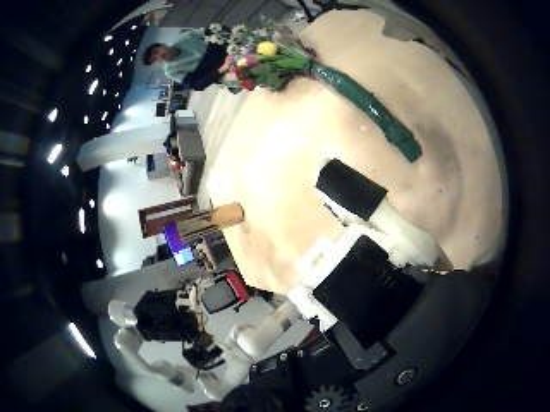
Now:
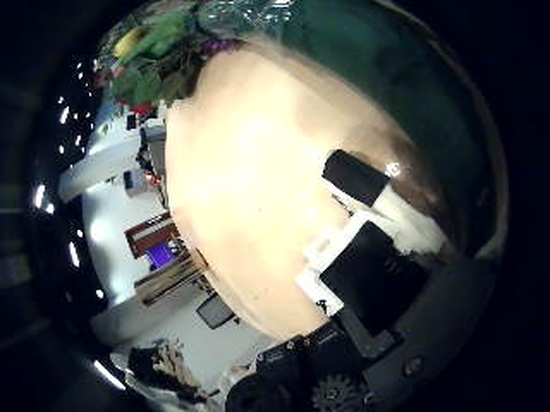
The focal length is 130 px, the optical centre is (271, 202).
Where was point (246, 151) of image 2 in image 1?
[318, 118]
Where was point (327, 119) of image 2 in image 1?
[347, 109]
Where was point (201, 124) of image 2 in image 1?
[291, 106]
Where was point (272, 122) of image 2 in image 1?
[330, 109]
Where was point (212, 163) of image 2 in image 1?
[295, 124]
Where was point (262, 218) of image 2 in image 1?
[321, 143]
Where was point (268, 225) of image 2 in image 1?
[324, 145]
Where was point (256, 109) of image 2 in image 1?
[325, 104]
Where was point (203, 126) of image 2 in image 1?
[292, 107]
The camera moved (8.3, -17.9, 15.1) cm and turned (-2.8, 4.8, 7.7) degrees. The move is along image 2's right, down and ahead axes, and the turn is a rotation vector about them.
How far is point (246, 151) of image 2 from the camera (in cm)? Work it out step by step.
Same point in image 1: (318, 118)
Lens distortion: too large to triangulate
Estimated depth ≈ 10.8 cm
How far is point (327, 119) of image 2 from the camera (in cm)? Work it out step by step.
Same point in image 1: (347, 109)
Lens distortion: too large to triangulate
Estimated depth ≈ 6.1 cm
